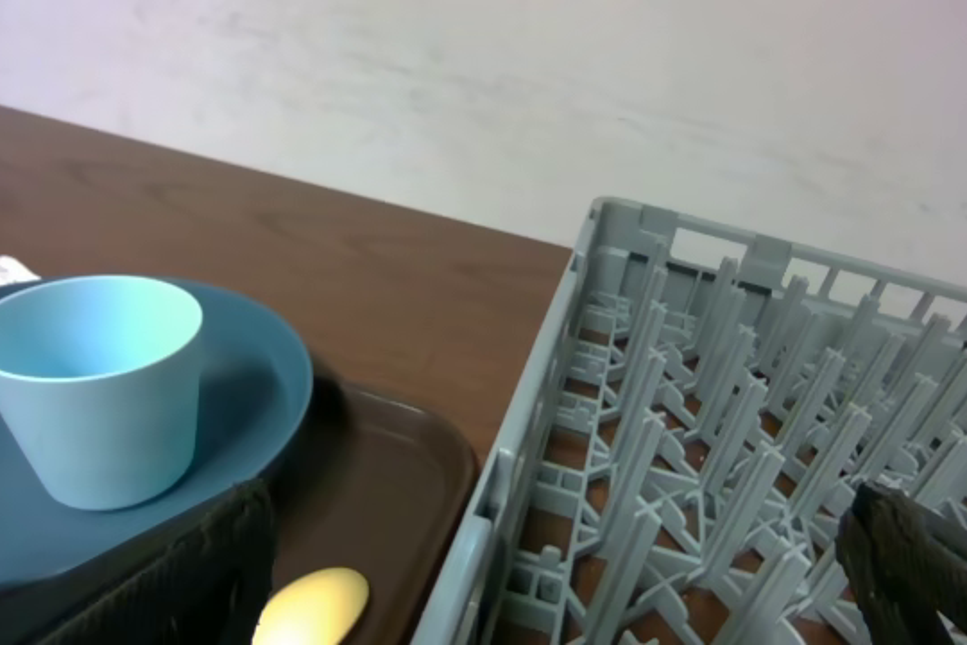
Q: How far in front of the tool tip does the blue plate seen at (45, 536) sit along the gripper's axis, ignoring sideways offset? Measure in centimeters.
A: Looks like 11 cm.
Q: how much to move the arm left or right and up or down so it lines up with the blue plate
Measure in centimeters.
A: Translate 21 cm to the left and 11 cm down.
